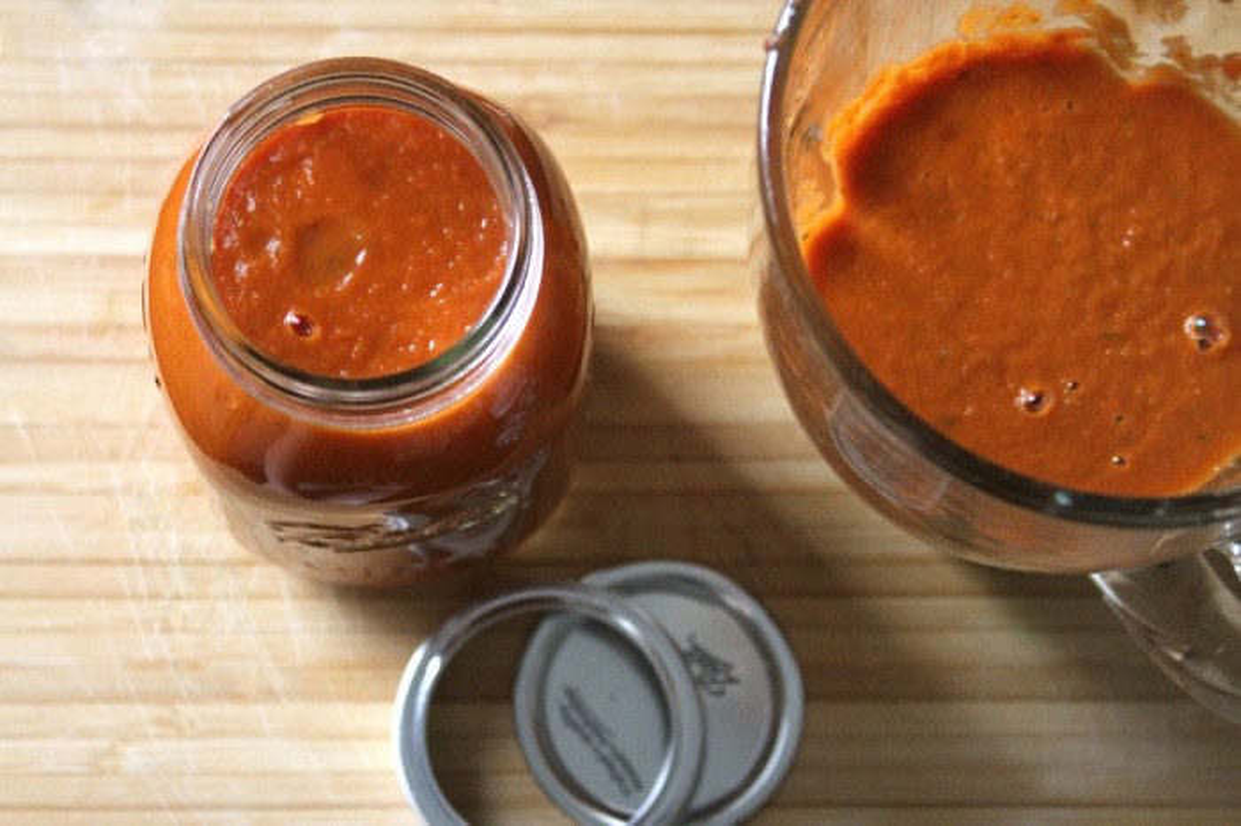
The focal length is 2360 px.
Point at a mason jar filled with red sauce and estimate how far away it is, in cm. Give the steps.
Position in the image: (373, 321)
Edge pixels: (337, 62), (408, 580)
Size in the image = sqrt((408 - 337)^2 + (580 - 62)^2) = 523 px
Real size: about 10.6 cm
Distance = focal length * real size / size in the image = 2360 * 10.6 / 523 = 47.8 cm
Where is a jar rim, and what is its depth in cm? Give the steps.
Position in the image: (334, 96)
Edge pixels: (327, 61), (390, 422)
Size in the image = sqrt((390 - 327)^2 + (422 - 61)^2) = 366 px
Real size: about 7.3 cm
Distance = focal length * real size / size in the image = 2360 * 7.3 / 366 = 47.1 cm
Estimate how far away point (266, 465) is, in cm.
47.8
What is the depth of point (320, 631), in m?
0.544
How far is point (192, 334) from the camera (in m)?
0.477
